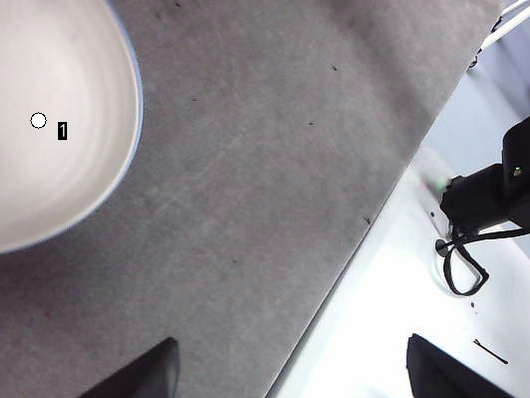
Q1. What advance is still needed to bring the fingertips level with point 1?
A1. Approximately 7.0 inches

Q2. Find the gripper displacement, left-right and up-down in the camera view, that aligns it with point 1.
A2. 6.1 inches to the left / 1.7 inches up

